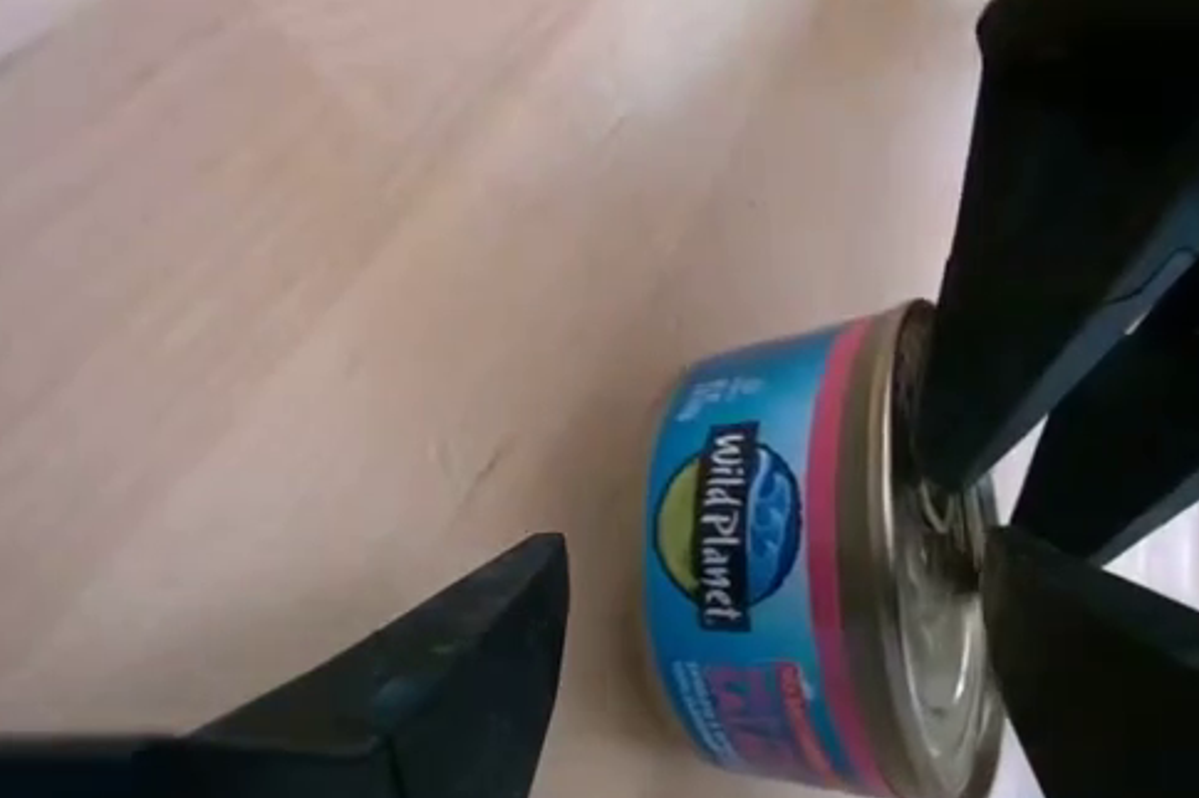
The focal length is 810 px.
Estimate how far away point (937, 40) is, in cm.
31.5
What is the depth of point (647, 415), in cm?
16.8
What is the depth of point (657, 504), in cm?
14.2
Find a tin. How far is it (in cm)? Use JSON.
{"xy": [836, 556], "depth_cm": 12.2}
